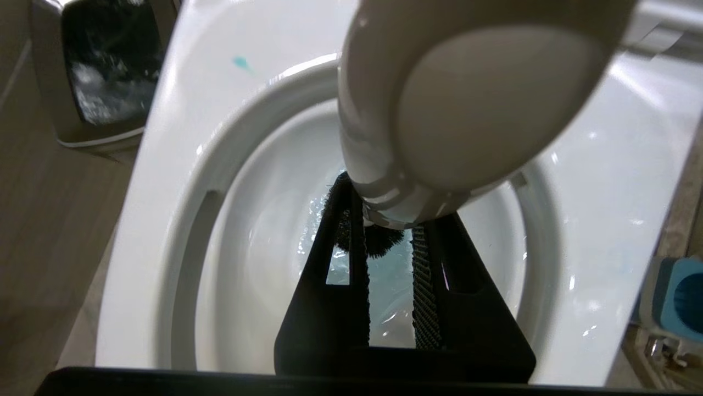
**Question:** What's the distance to point 670,22 from the camera position, in centimeters? Digits only.
**Answer:** 22.1

**Question:** Let me know the depth of the blue-grey brush holder at pixel 678,297. (Unit: centimeters) Digits only.
**Answer:** 46.3

**Question:** Assess if point 56,110 is at a larger distance from the camera than point 160,269. (Y/N)
**Answer:** Y

**Question:** is the camera less than 20 centimetres away from point 258,148
(Y/N)
**Answer:** N

